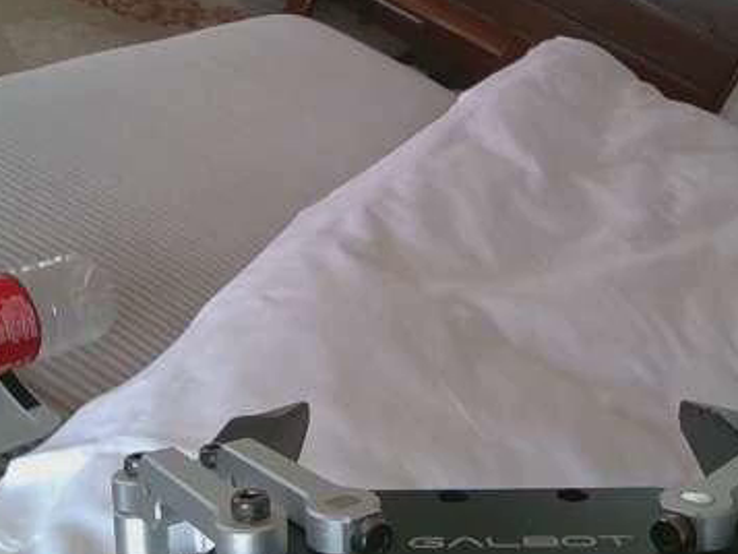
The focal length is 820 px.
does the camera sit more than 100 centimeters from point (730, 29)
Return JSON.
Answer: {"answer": true}
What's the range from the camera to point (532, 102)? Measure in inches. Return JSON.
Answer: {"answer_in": 37.2}
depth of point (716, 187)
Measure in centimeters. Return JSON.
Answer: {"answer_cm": 100.7}
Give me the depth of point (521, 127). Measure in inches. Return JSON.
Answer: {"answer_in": 32.8}
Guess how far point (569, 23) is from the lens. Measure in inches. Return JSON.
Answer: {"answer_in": 112.5}
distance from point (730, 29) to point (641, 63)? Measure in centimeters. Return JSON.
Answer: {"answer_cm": 32.1}
